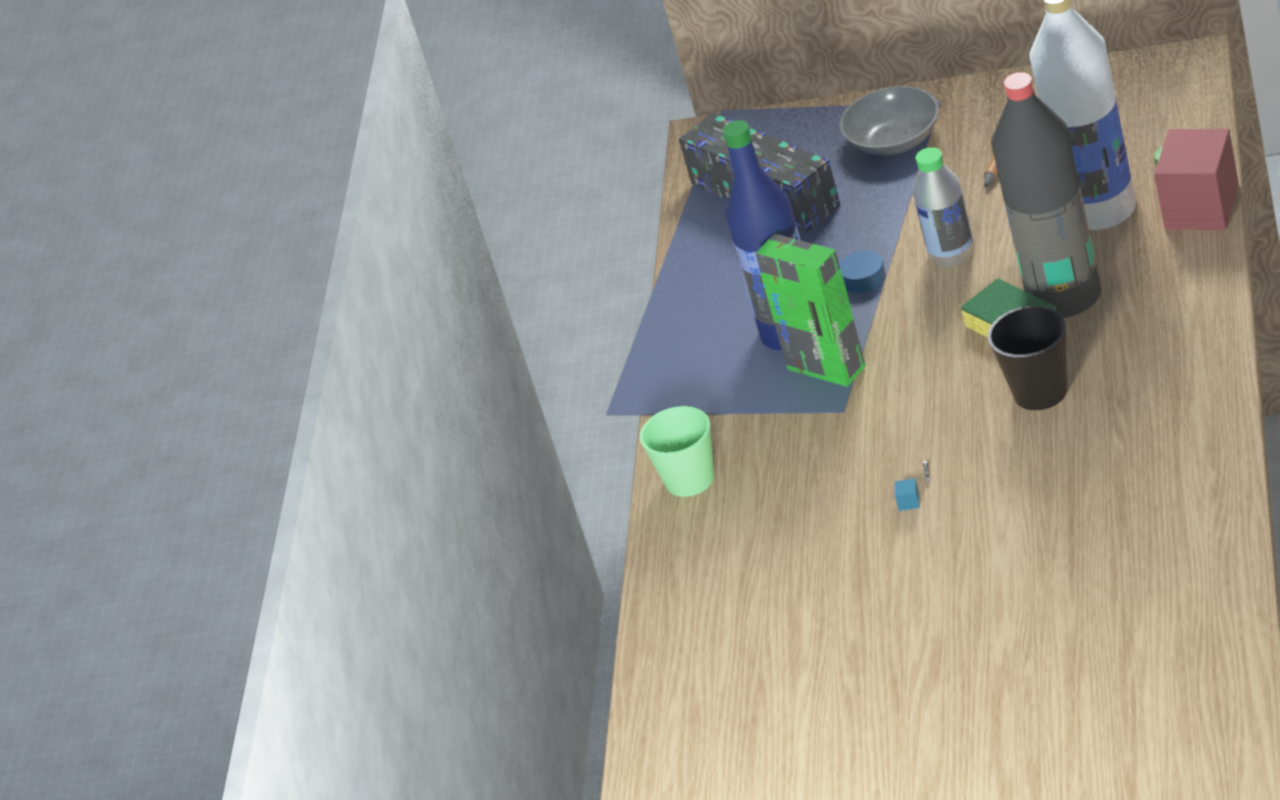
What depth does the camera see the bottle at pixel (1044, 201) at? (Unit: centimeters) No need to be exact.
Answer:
approx. 432 cm
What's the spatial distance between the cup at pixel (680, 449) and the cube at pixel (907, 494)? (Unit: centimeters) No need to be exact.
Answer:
approx. 29 cm
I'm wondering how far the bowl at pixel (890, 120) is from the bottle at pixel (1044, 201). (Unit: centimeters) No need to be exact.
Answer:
approx. 51 cm
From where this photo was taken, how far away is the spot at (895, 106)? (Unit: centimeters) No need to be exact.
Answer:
approx. 479 cm
